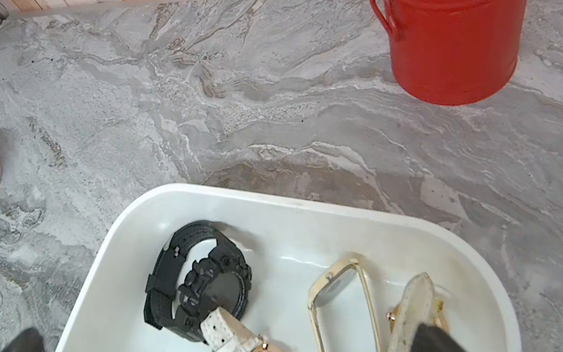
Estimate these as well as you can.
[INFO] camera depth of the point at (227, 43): 0.463 m
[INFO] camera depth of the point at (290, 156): 0.369 m
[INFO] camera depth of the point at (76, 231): 0.401 m
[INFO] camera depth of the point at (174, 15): 0.518 m
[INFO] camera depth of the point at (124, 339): 0.308 m
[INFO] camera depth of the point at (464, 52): 0.295 m
